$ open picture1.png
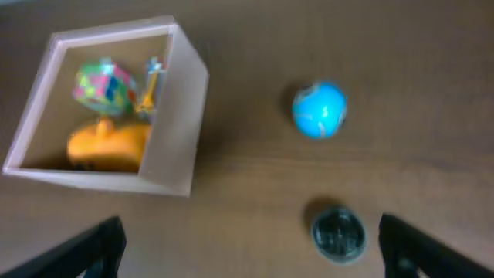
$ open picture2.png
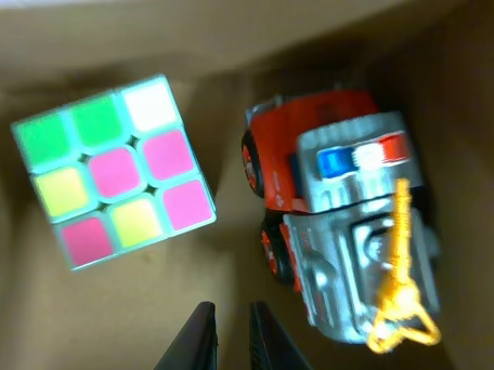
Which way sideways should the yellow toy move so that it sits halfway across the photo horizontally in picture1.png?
right
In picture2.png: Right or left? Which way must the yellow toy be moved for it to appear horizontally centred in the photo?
left
